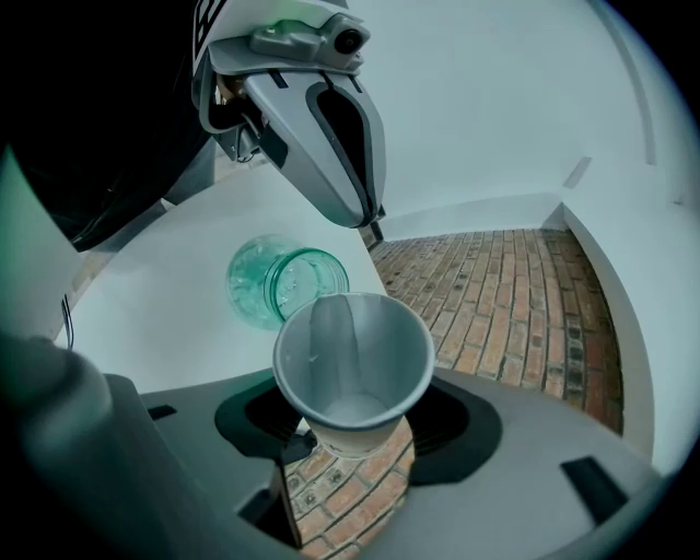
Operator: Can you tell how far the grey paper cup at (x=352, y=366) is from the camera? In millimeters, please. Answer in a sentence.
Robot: The camera sees the grey paper cup at (x=352, y=366) at a depth of 101 millimeters.
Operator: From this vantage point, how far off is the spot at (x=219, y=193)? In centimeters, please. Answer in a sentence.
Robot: The spot at (x=219, y=193) has a depth from the camera of 23.7 centimeters.
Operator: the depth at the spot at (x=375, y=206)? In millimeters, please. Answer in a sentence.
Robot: The camera is separated from the spot at (x=375, y=206) by 95 millimeters.
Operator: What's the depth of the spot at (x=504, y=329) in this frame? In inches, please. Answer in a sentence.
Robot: From the viewpoint of this photo, the spot at (x=504, y=329) is 14.2 inches away.
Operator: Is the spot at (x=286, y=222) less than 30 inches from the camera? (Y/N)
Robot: Y
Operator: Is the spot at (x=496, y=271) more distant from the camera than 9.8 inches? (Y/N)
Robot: Y
